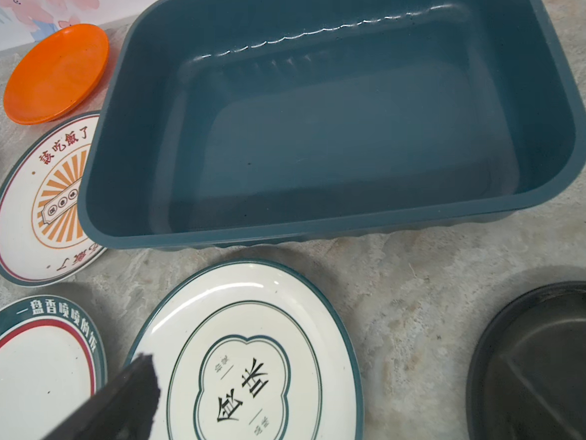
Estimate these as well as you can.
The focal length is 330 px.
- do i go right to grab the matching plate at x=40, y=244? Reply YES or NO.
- NO
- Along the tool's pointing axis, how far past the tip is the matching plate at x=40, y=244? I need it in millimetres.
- About 218 millimetres, forward only.
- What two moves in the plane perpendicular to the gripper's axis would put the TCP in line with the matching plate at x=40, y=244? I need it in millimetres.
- Go 293 millimetres left and 118 millimetres down.
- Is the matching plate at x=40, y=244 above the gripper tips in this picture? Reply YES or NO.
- YES.
